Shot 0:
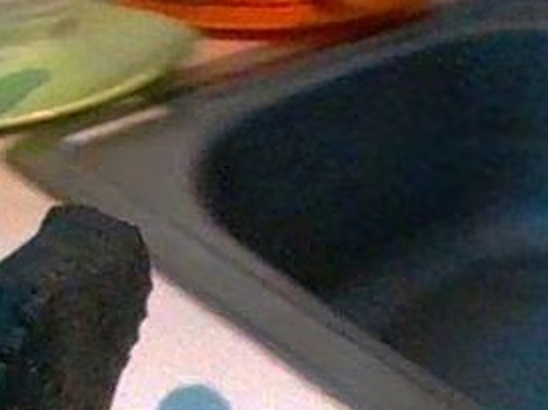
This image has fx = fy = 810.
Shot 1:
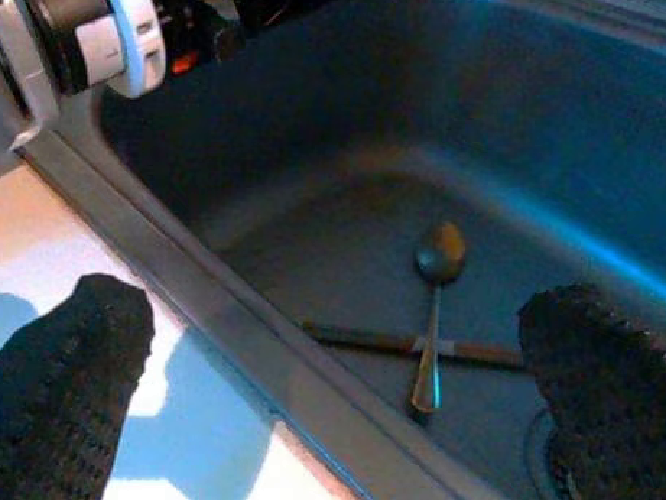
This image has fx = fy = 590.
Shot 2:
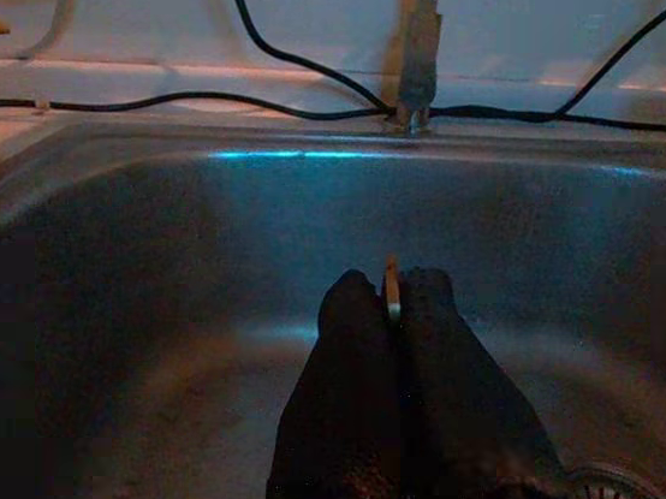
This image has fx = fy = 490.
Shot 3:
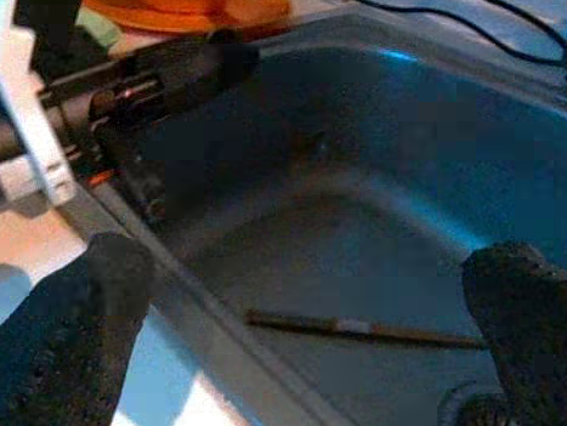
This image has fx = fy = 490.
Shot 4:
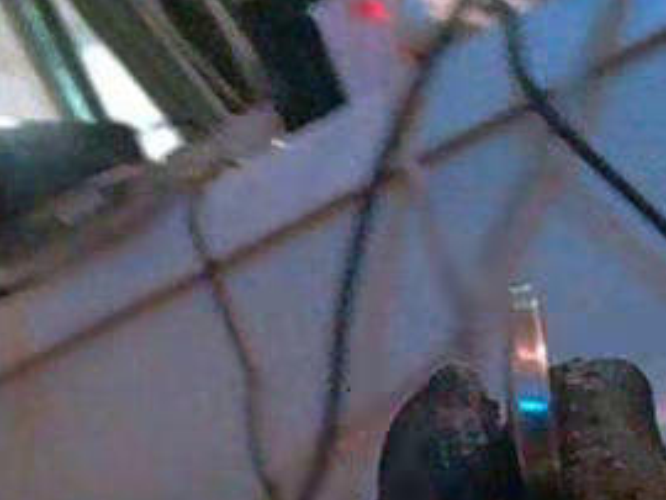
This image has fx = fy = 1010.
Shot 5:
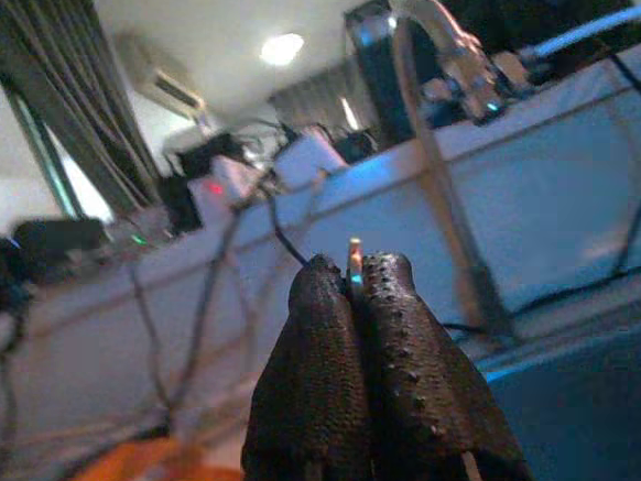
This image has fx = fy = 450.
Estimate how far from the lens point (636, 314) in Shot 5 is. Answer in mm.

approximately 428 mm

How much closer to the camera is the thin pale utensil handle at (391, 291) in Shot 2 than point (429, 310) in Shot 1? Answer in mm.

363 mm

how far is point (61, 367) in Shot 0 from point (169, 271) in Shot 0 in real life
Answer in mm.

approximately 218 mm

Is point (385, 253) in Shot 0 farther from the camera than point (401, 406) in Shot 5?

yes

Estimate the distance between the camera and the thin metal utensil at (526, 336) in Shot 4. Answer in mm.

approximately 94 mm

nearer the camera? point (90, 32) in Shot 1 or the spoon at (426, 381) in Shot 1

point (90, 32) in Shot 1

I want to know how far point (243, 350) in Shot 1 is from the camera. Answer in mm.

approximately 185 mm

